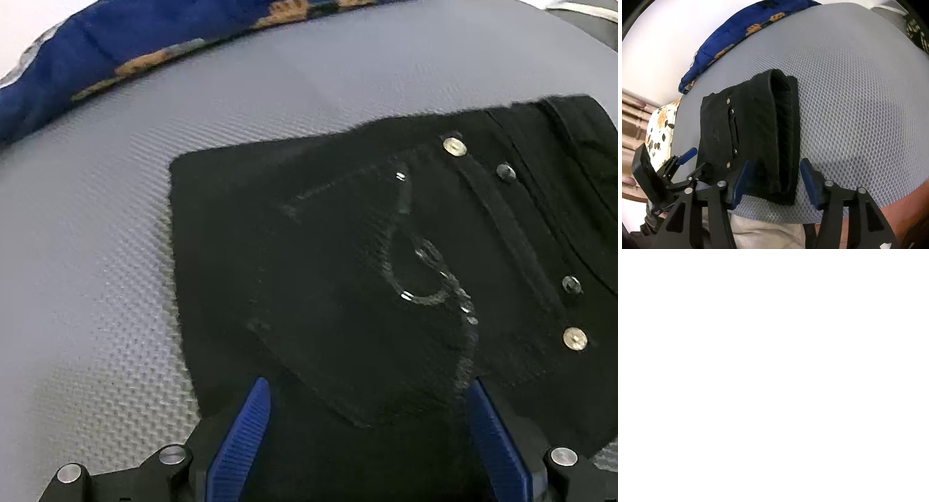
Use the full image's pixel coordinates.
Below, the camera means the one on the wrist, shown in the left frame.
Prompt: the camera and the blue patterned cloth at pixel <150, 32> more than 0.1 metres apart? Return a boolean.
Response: True

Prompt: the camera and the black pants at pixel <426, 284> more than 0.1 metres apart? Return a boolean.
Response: True

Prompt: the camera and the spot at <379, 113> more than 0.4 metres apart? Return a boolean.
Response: False

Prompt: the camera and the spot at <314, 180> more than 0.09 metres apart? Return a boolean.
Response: True

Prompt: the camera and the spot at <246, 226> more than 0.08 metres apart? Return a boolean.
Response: True

